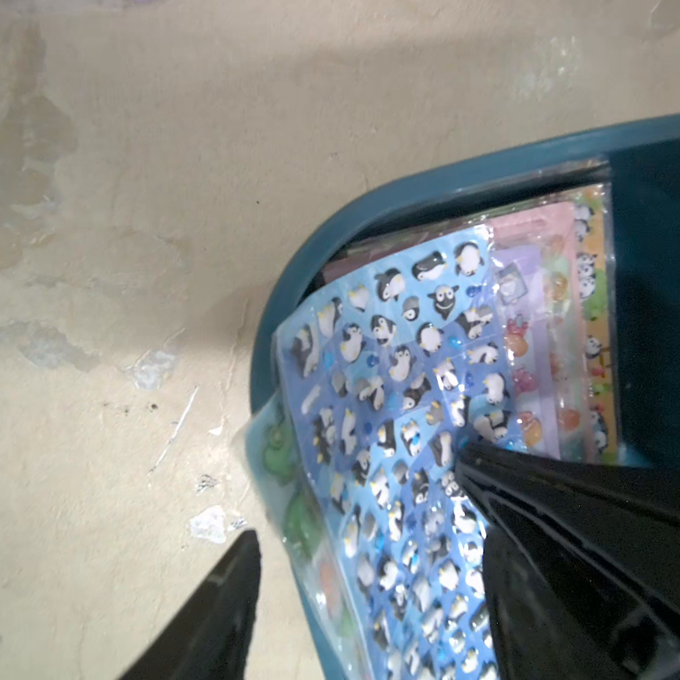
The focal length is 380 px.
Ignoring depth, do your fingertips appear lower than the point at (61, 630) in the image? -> no
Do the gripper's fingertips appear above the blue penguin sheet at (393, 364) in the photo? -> no
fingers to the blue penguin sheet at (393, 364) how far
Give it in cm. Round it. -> 5 cm
